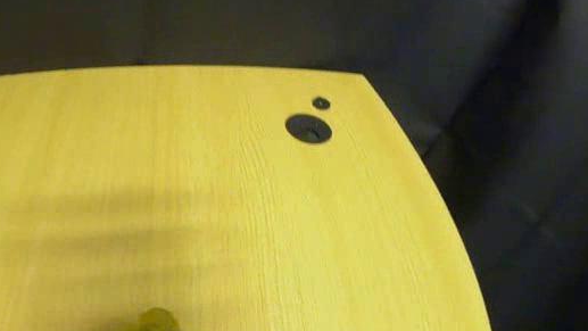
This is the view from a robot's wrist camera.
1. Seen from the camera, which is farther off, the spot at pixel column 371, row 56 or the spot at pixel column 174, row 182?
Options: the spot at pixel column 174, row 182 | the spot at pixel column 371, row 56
the spot at pixel column 371, row 56
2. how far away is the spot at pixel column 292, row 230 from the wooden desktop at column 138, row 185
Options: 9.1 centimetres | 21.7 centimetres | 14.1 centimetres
14.1 centimetres
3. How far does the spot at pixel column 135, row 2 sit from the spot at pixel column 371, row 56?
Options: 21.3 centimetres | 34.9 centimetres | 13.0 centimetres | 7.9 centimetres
34.9 centimetres
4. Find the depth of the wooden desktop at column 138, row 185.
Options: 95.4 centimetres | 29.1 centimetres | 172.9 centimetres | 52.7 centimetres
29.1 centimetres
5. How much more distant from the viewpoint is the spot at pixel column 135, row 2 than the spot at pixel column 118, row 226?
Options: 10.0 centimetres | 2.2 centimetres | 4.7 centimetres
10.0 centimetres
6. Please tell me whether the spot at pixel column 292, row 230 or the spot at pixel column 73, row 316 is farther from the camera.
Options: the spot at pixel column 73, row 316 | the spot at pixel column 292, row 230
the spot at pixel column 292, row 230
